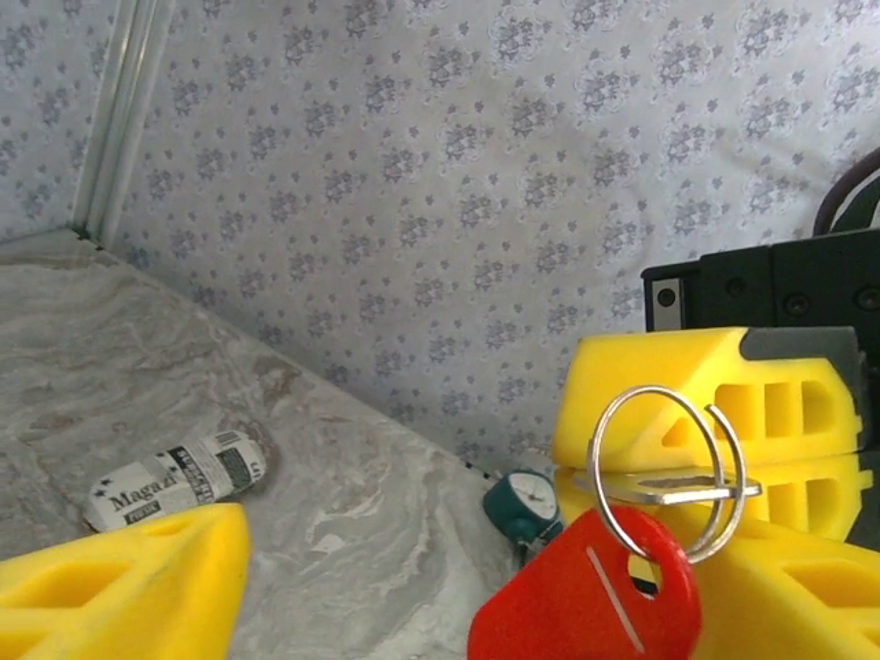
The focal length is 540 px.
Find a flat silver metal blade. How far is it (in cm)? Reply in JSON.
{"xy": [660, 484], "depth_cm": 8.4}
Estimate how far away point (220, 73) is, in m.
0.688
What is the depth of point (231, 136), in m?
0.717
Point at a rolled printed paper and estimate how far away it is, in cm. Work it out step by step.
Position in the image: (171, 477)
Endpoints: (85, 509), (263, 452)
Size in the image = sqrt((263 - 85)**2 + (509 - 452)**2) = 187 px
Real size ~ 15.7 cm
Distance = focal length * real size / size in the image = 540 * 15.7 / 187 = 45.3 cm
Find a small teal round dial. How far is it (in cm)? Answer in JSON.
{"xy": [523, 502], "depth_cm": 65.5}
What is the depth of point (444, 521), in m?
0.636
